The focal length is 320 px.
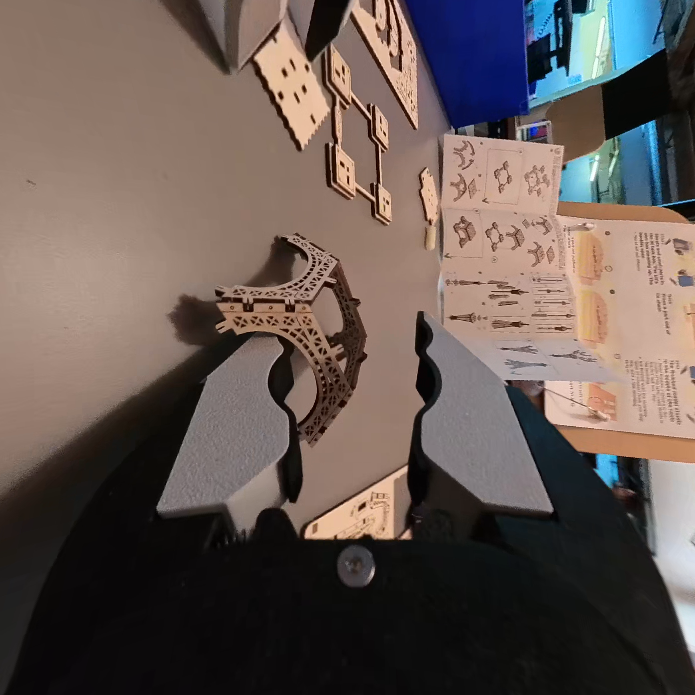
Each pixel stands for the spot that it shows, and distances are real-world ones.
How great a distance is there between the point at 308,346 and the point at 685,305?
21.22 inches

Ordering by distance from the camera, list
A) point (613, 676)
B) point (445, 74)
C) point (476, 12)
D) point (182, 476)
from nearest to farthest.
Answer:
point (613, 676) → point (182, 476) → point (476, 12) → point (445, 74)

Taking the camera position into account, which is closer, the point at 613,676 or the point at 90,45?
the point at 613,676

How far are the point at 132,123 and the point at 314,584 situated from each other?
130 millimetres

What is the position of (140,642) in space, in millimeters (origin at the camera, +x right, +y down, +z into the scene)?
(-27, 38, 44)

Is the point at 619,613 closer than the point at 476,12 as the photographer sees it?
Yes

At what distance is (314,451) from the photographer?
0.17 metres

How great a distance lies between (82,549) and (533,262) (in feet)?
1.55

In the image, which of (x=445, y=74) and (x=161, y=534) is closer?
(x=161, y=534)

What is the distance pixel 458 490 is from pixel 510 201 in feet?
1.51

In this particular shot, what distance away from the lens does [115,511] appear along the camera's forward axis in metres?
0.06

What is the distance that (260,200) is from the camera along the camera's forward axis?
0.471ft

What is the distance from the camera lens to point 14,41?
0.252ft

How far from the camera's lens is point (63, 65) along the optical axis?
0.09 m

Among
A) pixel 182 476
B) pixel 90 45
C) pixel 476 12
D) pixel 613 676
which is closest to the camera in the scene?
pixel 613 676

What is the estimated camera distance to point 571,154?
1.58 meters

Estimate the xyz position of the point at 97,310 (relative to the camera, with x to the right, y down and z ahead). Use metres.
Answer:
(-0.069, -0.010, 0.091)

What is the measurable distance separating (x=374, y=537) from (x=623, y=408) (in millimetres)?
362

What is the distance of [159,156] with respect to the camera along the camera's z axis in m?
0.11

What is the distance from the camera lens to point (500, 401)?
0.09m

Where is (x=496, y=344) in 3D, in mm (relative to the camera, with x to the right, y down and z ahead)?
(177, -4, 378)

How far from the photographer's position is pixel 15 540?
7.7cm

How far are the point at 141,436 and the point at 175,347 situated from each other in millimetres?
29
